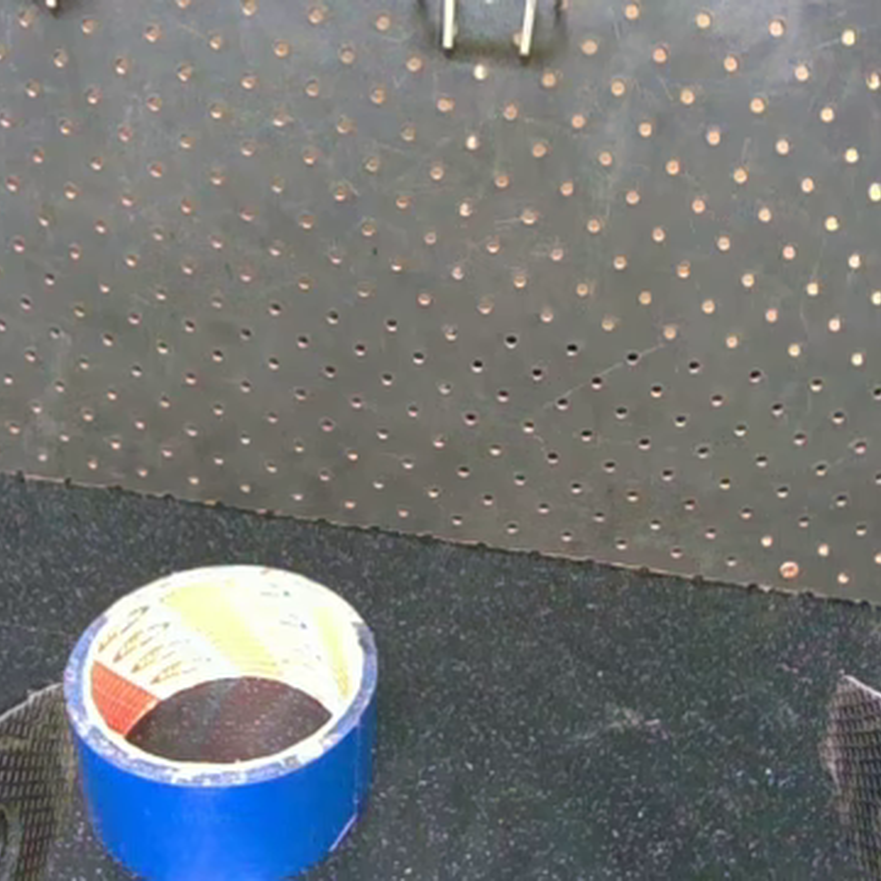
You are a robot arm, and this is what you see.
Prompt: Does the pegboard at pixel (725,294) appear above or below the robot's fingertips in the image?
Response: above

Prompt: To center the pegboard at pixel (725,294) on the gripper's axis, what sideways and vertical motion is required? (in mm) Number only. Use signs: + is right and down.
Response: 105, 24

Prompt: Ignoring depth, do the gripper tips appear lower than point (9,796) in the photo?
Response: nope

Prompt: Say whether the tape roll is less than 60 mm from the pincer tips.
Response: nope

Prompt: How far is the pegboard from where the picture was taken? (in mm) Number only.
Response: 319

